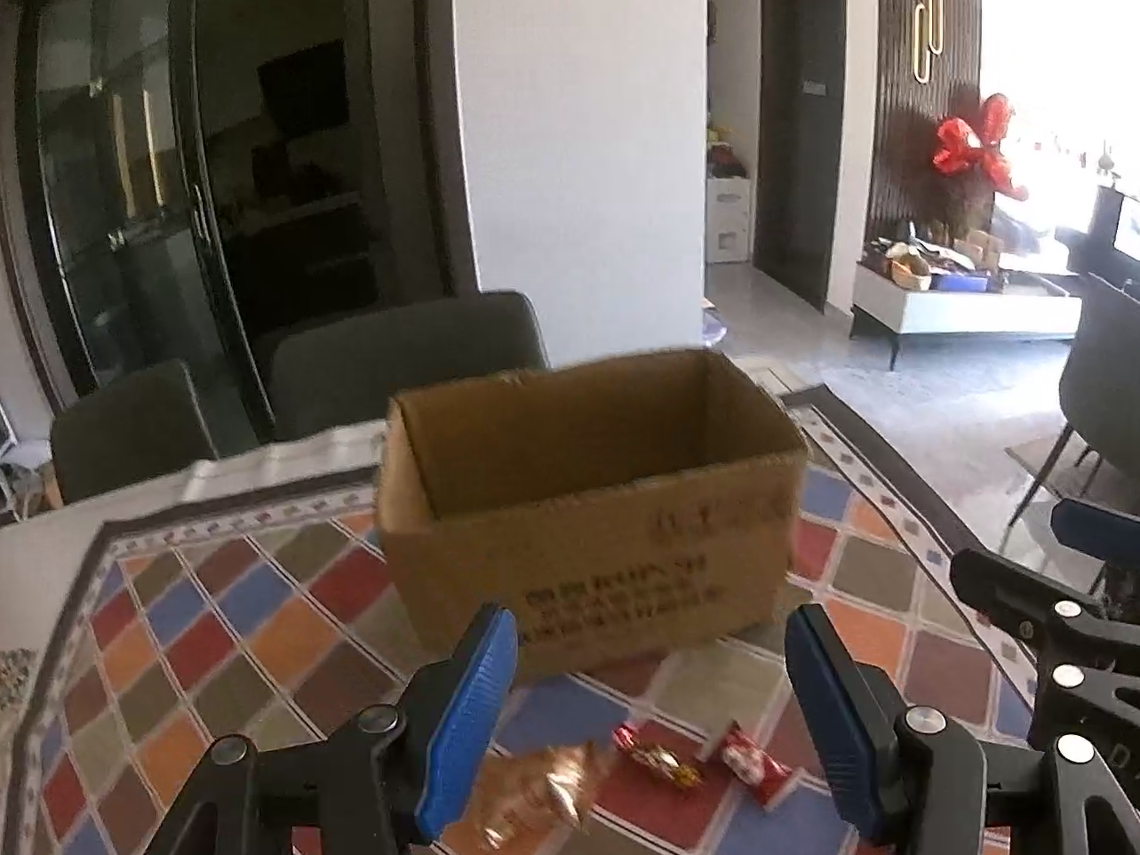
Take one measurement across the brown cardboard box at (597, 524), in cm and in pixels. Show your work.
Actual span ≈ 19.8 cm
Opposite edges: (571, 368), (620, 657)
Span in pixels = √((620 - 571)² + (657 - 368)²) = 293 px
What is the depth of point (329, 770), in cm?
6.2
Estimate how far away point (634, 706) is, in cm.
32.7
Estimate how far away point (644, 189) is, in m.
1.23
